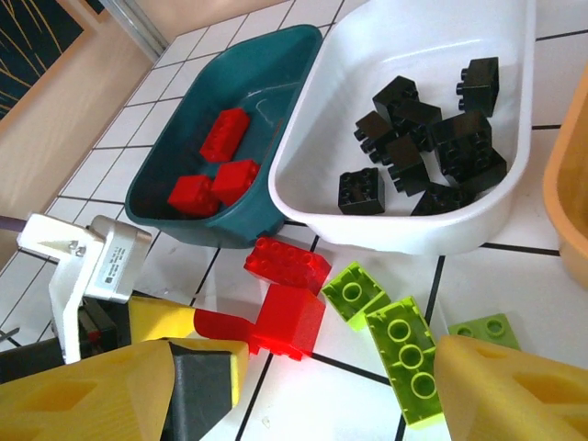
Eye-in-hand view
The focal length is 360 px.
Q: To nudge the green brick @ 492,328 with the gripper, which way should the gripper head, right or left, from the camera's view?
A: right
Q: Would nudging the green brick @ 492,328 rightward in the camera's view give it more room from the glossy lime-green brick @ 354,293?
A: yes
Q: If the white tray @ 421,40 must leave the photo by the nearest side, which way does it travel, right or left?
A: right
